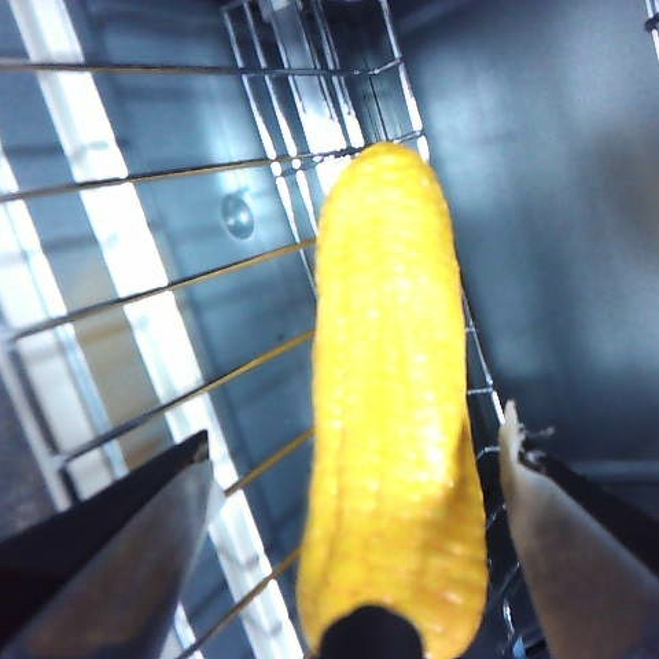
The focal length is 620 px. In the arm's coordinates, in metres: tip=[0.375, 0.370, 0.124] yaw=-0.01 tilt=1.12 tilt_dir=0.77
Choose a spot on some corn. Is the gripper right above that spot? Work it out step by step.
Corn: pixel (393, 412)
Where the gripper would land: (351, 447)
Error right in the picture ≈ 0.006 m
Error up in the picture ≈ 0.008 m
Picture right, in the arm's axes = (cos(yaw), sin(yaw)) = (cos(-0.01), sin(-0.01)) = (1.000, -0.010)
Picture up, in the arm's axes = (-sin(yaw), cos(yaw)) = (0.010, 1.000)
Move = error right · picture right + error up · picture up = 0.006 · (1.000, -0.010) + 0.008 · (0.010, 1.000) = (0.006, 0.008) m
Goal = tip + move = (0.375, 0.370) + (0.006, 0.008) = (0.381, 0.378) m
Distance to move = √(0.006² + 0.008²) = 0.010 m
Lined up (within 0.02 m)? 0.010 < 0.02, so yes
